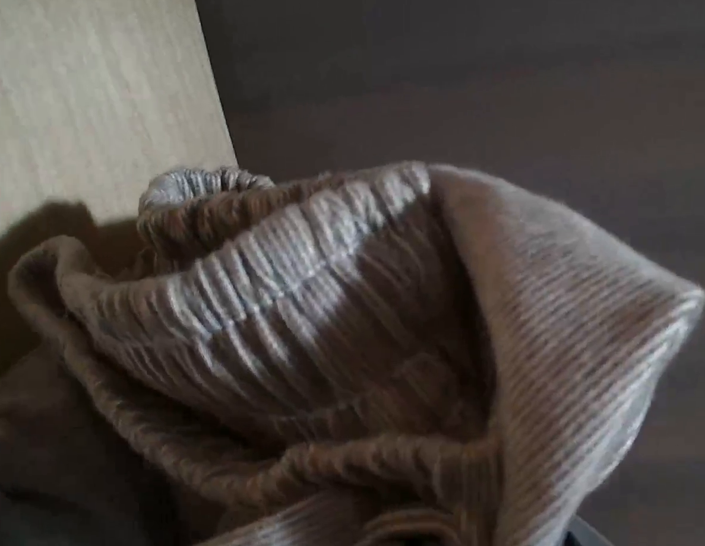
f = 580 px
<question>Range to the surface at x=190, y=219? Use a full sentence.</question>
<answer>The surface at x=190, y=219 sits 15.5 cm from the camera.</answer>
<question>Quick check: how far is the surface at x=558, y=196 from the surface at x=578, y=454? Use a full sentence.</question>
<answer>Measured in 3D, the distance from the surface at x=558, y=196 to the surface at x=578, y=454 is 73.2 cm.</answer>
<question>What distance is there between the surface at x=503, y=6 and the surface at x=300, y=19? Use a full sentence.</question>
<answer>The vector from the surface at x=503, y=6 to the surface at x=300, y=19 has a length of 26.5 cm.</answer>
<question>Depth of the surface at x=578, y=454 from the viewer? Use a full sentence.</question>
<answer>The distance between the lens and the surface at x=578, y=454 is 8.5 cm.</answer>
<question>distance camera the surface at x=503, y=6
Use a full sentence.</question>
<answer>The range from the camera to the surface at x=503, y=6 is 71.1 cm.</answer>
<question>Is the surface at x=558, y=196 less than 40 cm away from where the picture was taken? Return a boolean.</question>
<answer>false</answer>
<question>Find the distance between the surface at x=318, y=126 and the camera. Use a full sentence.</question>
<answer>The surface at x=318, y=126 is at a depth of 84.2 cm.</answer>
